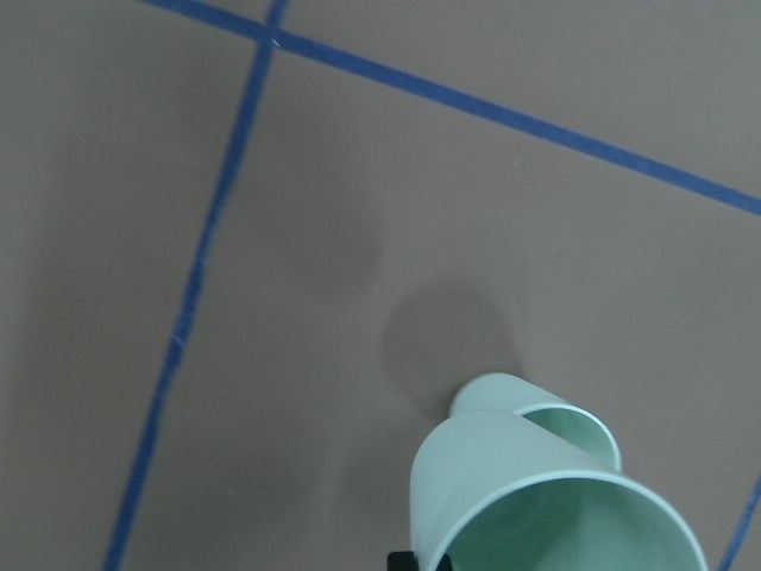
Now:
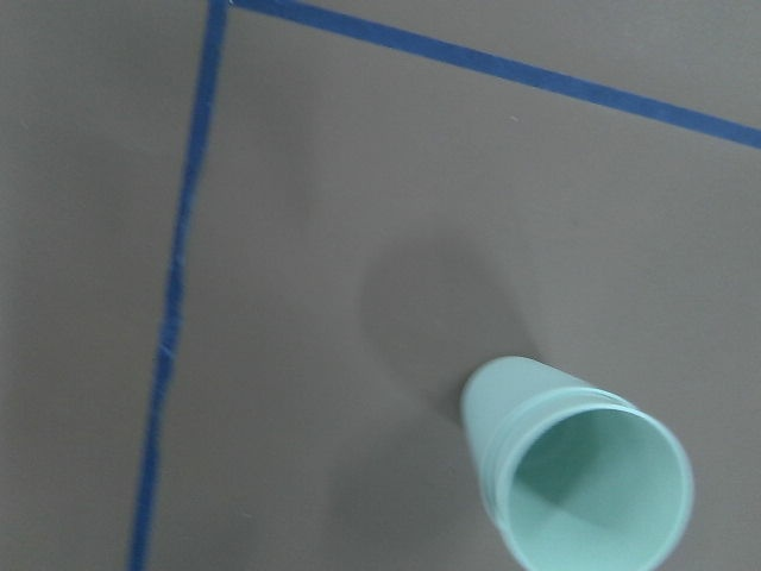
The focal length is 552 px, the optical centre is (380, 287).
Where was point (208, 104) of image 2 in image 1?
[244, 126]
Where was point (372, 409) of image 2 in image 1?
[369, 412]
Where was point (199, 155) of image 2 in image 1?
[232, 171]
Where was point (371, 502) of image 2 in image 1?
[361, 498]
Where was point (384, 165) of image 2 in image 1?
[397, 194]
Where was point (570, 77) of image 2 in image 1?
[566, 130]
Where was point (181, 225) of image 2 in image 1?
[210, 233]
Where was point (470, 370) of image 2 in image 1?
[459, 383]
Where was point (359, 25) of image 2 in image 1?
[385, 68]
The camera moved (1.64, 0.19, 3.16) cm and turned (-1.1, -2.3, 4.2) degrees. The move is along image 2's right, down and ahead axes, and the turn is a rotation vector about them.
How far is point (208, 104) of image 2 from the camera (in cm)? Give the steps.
In image 1: (244, 126)
Lens distortion: small
Corrected for the turn = (244, 126) rotated by (1.1, 2.3, -4.2) degrees = (255, 126)
Disparity in x = 255 - 208 = 47 px
Pixels from centre = 255 - 380 = -125 px
Depth = (focal length · move right - pixels from centre · move ahead) / disparity = (552 · 1.64 - (-125) · 3.16) / 47 = (905.28 - (-395)) / 47 = 1300.28 / 47 = 27.7 cm
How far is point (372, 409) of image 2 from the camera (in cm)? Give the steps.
In image 1: (369, 412)
Lens distortion: small
Corrected for the turn = (369, 412) rotated by (1.1, 2.3, -4.2) degrees = (400, 401)
Disparity in x = 400 - 372 = 28 px
Pixels from centre = 400 - 380 = 20 px
Depth = (focal length · move right - pixels from centre · move ahead) / disparity = (552 · 1.64 - 20 · 3.16) / 28 = (905.28 - 63.2) / 28 = 842.08 / 28 = 30.1 cm
